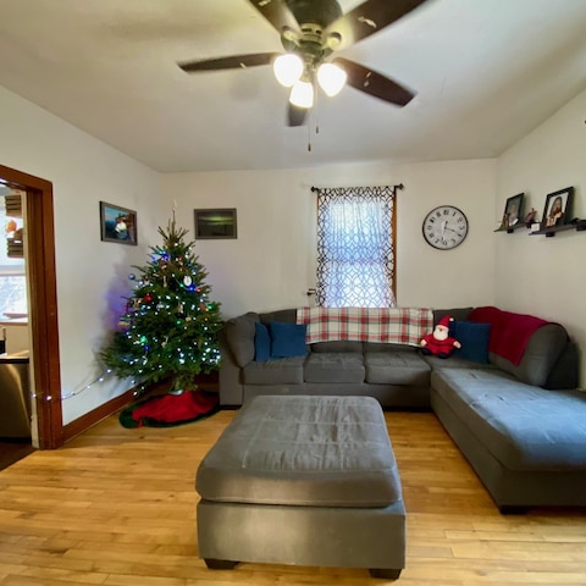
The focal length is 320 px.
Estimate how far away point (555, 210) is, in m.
2.572
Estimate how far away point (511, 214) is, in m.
3.265
